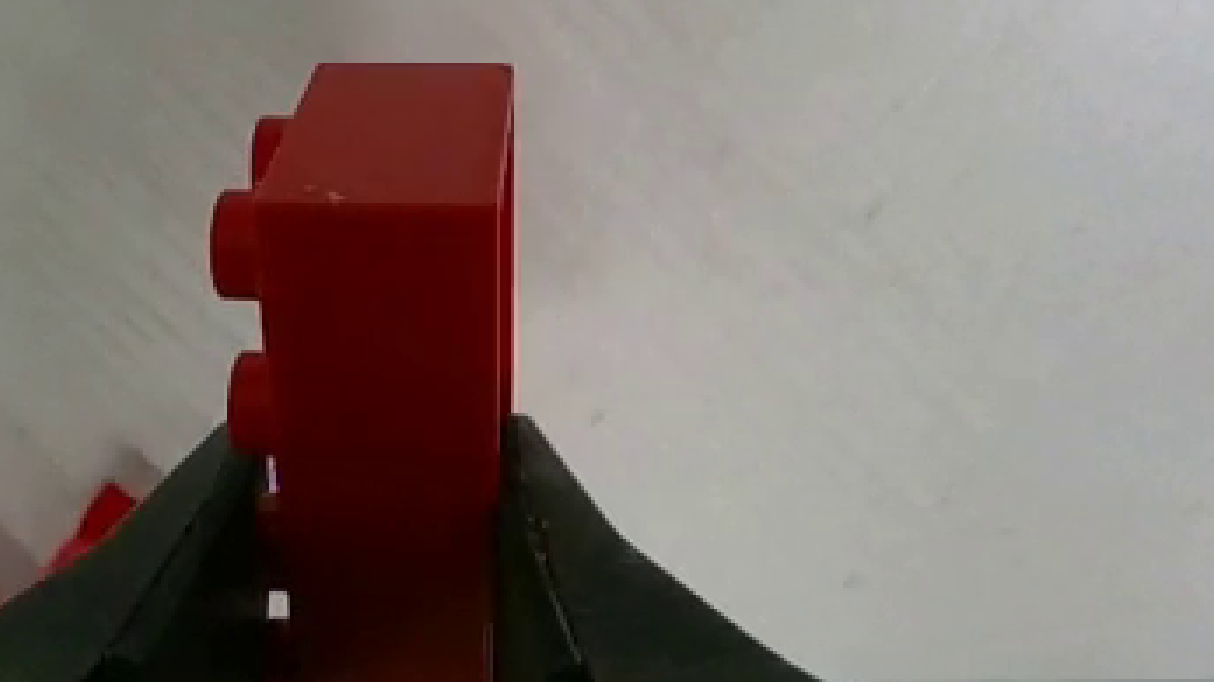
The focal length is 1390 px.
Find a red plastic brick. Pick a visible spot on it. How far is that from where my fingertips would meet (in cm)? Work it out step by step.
Where the fingertips would meet: pixel (382, 447), depth ≈ 14.9 cm
Red plastic brick: pixel (372, 225), depth ≈ 10.9 cm
Forward = object depth - fingertip depth = 10.9 - 14.9 = -4.0 cm
Right of the fingertips ≈ 0.1 cm
Down from the fingertips ≈ -2.3 cm
Straight-line distance = √(forward² + right² + down²) = √((-4.0)² + 0.1² + (-2.3)²) = 4.6 cm
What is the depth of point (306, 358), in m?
0.116
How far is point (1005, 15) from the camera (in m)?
0.170
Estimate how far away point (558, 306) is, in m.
0.192
